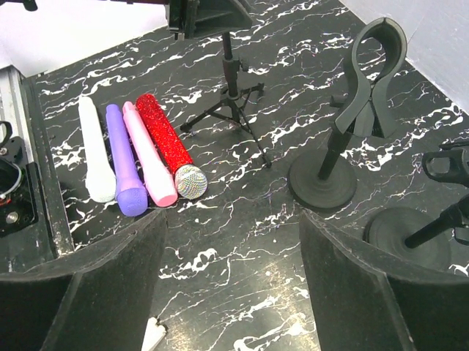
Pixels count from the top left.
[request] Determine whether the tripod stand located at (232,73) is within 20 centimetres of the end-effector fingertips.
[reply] nope
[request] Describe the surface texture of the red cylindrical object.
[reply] Most of its red surface is covered in small raised bumps.
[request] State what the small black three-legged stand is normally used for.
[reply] It is normally used to hold a device such as a camera or phone steady.
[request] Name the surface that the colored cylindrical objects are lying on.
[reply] A dark, marble-like surface with white veins
